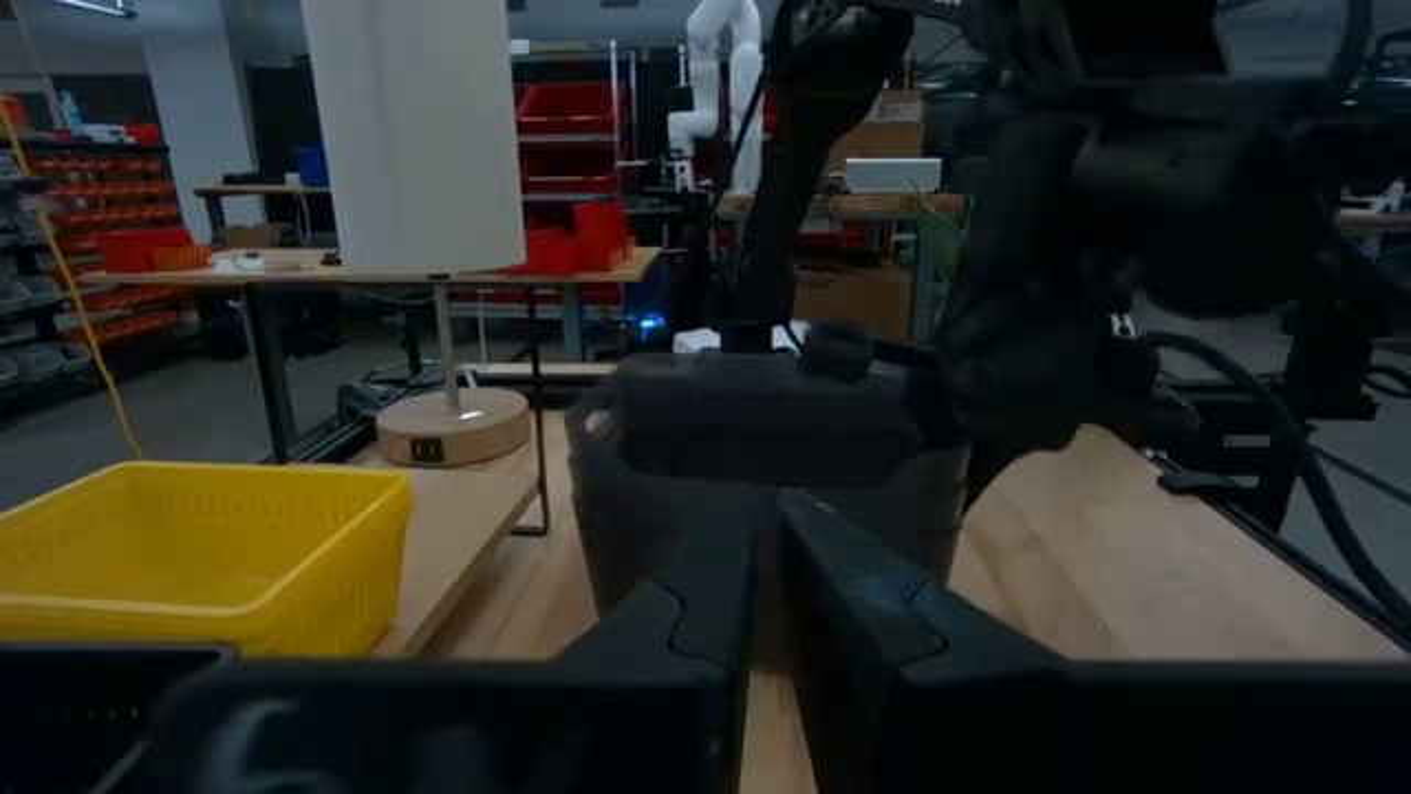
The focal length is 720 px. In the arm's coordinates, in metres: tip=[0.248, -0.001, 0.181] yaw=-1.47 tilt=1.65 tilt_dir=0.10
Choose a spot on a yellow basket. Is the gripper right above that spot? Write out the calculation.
Yellow basket: pixel (168, 552)
Where the gripper would land: below the picture
Offset right in the picture ≈ -0.276 m
Offset up in the picture ≈ 0.215 m
Picture right, in the arm's axes = (cos(yaw), sin(yaw)) = (cos(-1.47), sin(-1.47)) = (0.101, -0.995)
Picture up, in the arm's axes = (-sin(yaw), cos(yaw)) = (0.995, 0.101)
Move = offset right × picture right + offset up × picture up = -0.276 × (0.101, -0.995) + 0.215 × (0.995, 0.101) = (0.186, 0.296) m
New position = tip + move = (0.248, -0.001) + (0.186, 0.296) = (0.434, 0.295) m
Distance to move = √(0.186² + 0.296²) = 0.350 m
Lined up (within 0.02 m)? 0.350 ≥ 0.02, so no
